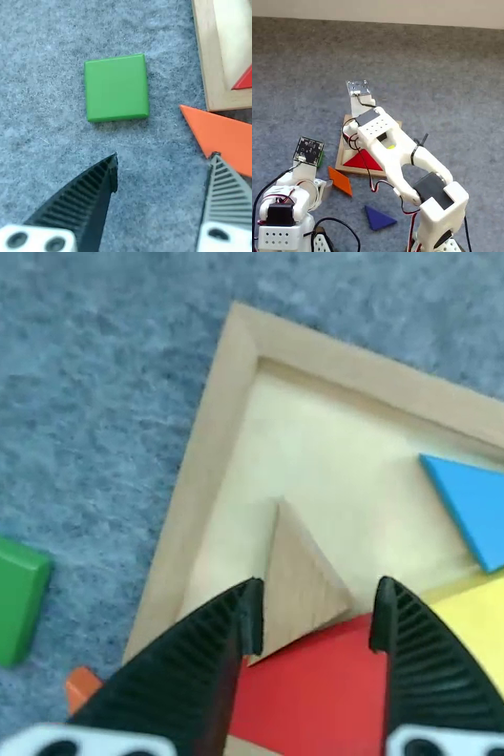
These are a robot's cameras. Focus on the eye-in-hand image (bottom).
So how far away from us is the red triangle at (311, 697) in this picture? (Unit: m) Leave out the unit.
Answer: 0.128
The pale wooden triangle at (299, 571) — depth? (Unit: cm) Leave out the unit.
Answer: 12.5
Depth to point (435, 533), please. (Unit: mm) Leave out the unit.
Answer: 119
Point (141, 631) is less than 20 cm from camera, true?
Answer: Yes.
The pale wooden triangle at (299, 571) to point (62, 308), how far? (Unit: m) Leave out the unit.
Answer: 0.093
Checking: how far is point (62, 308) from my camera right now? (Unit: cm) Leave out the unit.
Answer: 13.0
